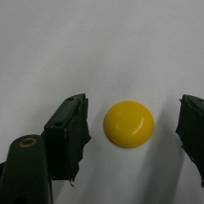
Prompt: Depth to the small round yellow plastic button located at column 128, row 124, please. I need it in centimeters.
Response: 10.8

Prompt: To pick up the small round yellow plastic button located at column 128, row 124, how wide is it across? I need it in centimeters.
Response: 3.0

